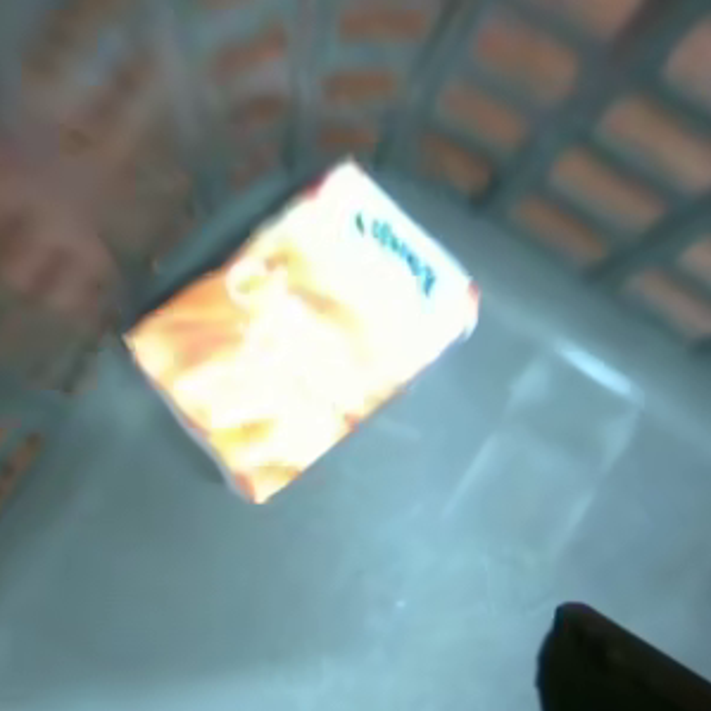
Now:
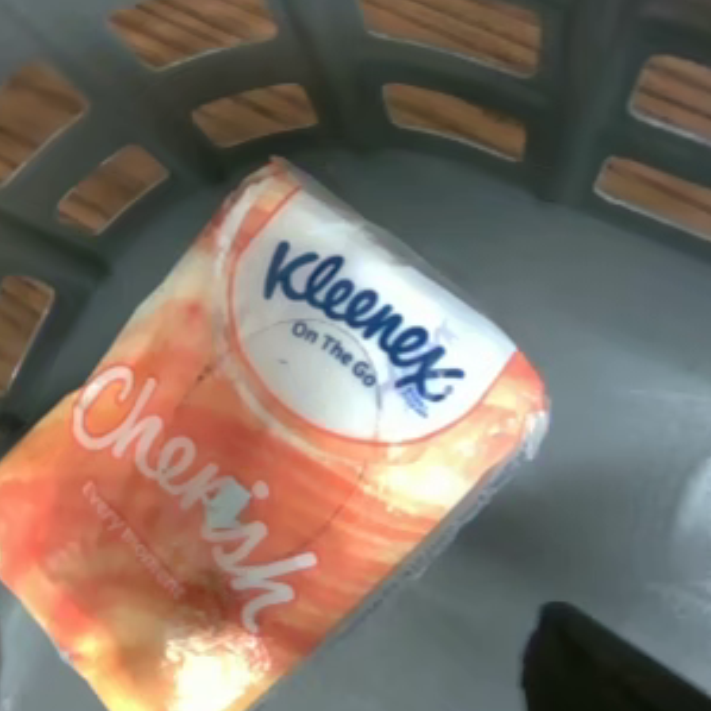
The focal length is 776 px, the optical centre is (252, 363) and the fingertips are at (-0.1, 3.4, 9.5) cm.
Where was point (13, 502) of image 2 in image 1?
[179, 332]
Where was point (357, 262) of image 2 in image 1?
[395, 222]
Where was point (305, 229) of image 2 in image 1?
[368, 198]
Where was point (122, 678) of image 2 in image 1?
[239, 444]
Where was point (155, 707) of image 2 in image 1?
[257, 461]
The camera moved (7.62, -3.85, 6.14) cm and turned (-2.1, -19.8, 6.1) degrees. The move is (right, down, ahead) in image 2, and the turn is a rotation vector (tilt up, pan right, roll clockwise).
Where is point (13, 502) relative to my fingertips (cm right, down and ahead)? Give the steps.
Match in image 1: (179, 332)
Lens distortion: small
Corrected for the turn = (179, 332) rotated by (2.1, 19.8, -6.1) degrees = (447, 295)
Disparity in x = 447 - 13 = 434 px
Pixels from centre = 447 - 252 = 195 px
Depth = (focal length * move right - pixels from centre * move ahead) / disparity = (776 * 7.62 - 195 * 6.14) / 434 = (5913.12 - 1197.3) / 434 = 4715.82 / 434 = 10.9 cm
Right of the camera = (x - centre x) * depth / focal length = (13 - 252) * 10.9 / 776 = -3.4 cm
Down from the camera = (y - centre y) * depth / focal length = (502 - 363) * 10.9 / 776 = 2.0 cm
Offset = (right, down, depth) - fingertips = (-3.4, 2.0, 10.9) - (-0.1, 3.4, 9.5) = (-3.3, -1.4, 1.4) cm
Between the fingers? no
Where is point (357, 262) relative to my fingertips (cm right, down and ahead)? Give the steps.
Match in image 1: (395, 222)
Lens distortion: small
Corrected for the turn = (395, 222) rotated by (2.1, 19.8, -6.1) degrees = (685, 139)
Disparity in x = 685 - 357 = 328 px
Pixels from centre = 685 - 252 = 433 px
Depth = (focal length * move right - pixels from centre * move ahead) / disparity = (776 * 7.62 - 433 * 6.14) / 328 = (5913.12 - 2658.62) / 328 = 3254.5 / 328 = 9.9 cm
Right of the camera = (x - centre x) * depth / focal length = (357 - 252) * 9.9 / 776 = 1.3 cm
Down from the camera = (y - centre y) * depth / focal length = (262 - 363) * 9.9 / 776 = -1.3 cm
Offset = (right, down, depth) - fingertips = (1.3, -1.3, 9.9) - (-0.1, 3.4, 9.5) = (1.4, -4.7, 0.4) cm
Between the fingers? no
